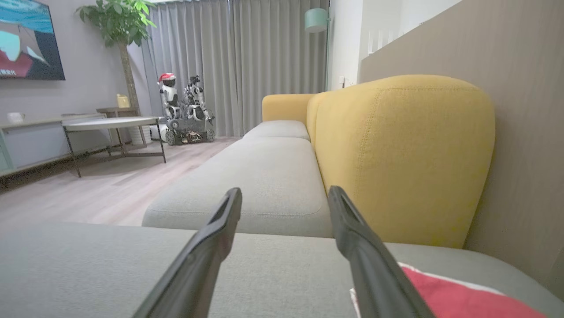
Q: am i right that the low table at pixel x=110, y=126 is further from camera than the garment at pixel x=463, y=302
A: Yep
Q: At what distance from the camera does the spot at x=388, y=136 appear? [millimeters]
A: 449 mm
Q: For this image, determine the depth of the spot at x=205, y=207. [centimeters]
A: 61.8 cm
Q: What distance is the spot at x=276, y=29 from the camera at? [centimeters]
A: 329.0 cm
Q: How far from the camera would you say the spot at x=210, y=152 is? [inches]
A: 105.8 in
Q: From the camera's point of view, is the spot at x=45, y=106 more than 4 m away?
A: Nope
